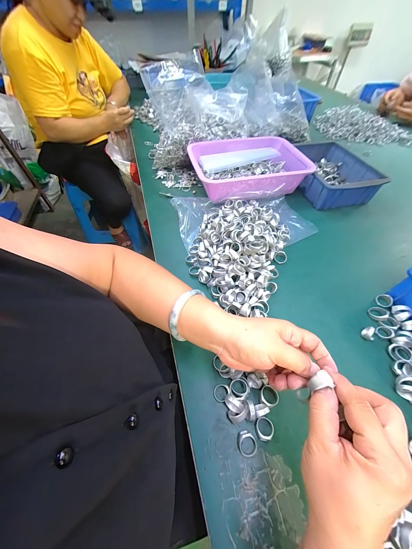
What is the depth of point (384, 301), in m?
0.353
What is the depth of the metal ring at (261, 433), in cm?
24.7
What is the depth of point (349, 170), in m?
0.533
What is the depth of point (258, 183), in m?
0.525
